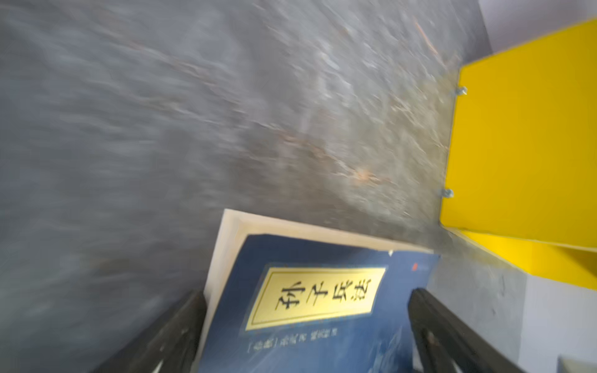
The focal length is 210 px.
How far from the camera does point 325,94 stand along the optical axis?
0.463 feet

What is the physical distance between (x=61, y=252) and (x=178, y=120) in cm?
6.1

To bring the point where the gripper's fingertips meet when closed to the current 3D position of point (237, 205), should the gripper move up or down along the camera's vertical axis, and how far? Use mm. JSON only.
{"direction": "up", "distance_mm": 40}

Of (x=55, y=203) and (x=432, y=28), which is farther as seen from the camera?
(x=432, y=28)

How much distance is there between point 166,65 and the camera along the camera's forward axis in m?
0.091

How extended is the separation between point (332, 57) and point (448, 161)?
0.662 feet

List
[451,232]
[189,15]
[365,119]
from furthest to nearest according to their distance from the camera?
[451,232]
[365,119]
[189,15]

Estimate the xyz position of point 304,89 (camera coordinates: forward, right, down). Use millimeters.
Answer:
(131, 1, -55)

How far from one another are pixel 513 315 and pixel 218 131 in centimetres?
70.9

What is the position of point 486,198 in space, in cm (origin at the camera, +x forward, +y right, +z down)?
(21.7, 19.1, 1.4)

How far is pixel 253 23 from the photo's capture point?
0.370 ft

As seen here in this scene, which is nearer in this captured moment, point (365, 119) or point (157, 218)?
point (157, 218)

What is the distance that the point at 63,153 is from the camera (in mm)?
73

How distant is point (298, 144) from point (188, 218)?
0.070 m

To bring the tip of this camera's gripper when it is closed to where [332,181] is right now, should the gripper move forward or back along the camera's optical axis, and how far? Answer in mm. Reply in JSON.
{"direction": "forward", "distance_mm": 51}

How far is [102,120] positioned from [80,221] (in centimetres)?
3.6

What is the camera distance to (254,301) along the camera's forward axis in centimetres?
8.9

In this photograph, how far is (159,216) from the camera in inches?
3.52

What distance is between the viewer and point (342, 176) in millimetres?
150

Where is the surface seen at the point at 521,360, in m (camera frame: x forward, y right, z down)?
(0.493, 0.520, 0.392)

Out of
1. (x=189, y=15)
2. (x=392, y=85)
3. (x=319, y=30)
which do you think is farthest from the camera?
(x=392, y=85)

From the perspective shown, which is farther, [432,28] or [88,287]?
[432,28]

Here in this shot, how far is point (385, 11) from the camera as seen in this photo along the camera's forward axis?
0.181 metres

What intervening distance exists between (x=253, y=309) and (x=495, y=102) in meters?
0.314

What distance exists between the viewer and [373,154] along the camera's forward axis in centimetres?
17.2

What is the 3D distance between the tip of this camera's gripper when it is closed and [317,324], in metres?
0.030

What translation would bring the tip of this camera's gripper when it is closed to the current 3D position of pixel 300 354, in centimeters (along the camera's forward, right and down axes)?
(1.7, 0.0, 3.5)
